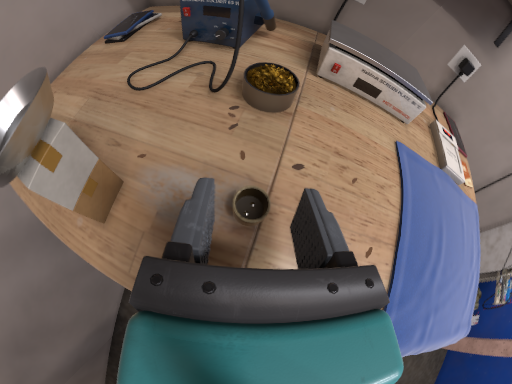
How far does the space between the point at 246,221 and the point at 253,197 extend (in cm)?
3.4

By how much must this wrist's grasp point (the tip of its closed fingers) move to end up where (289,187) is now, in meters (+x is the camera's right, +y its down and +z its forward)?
(0.033, -0.013, 0.061)

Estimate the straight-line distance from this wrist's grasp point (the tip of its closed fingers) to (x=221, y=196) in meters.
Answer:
0.06

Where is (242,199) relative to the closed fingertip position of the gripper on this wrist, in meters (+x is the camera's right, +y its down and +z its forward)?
(-0.013, -0.002, 0.048)

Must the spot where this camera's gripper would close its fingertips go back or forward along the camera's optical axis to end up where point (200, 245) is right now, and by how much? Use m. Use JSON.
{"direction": "back", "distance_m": 0.052}

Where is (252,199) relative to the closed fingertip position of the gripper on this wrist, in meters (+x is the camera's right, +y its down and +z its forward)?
(-0.003, -0.002, 0.049)

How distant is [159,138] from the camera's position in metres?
0.19

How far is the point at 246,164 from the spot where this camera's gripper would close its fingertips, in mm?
73

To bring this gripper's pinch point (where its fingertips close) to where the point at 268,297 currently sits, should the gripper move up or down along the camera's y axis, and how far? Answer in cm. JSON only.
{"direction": "down", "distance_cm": 2.5}

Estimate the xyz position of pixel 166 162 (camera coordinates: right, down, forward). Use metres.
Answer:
(-0.090, -0.030, 0.183)

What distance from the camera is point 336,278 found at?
0.07 m

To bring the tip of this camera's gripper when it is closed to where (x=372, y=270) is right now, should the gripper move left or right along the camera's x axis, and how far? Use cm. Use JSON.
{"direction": "right", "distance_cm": 4.9}

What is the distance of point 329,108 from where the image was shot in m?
0.24

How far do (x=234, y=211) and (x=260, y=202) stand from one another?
3.4 centimetres

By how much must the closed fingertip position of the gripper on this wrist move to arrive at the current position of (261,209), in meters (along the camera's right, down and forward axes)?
(0.005, 0.007, 0.047)

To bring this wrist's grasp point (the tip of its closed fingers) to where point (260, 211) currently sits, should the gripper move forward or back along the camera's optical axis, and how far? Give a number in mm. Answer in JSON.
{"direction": "forward", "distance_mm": 47}

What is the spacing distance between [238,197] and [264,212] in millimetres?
26

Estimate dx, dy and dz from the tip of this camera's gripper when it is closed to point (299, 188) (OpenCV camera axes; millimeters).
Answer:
(43, -12, 62)

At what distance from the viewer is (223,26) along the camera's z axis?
22.5cm

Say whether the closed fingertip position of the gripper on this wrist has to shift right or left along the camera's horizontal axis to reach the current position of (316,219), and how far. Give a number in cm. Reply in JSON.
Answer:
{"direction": "right", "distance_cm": 3.2}
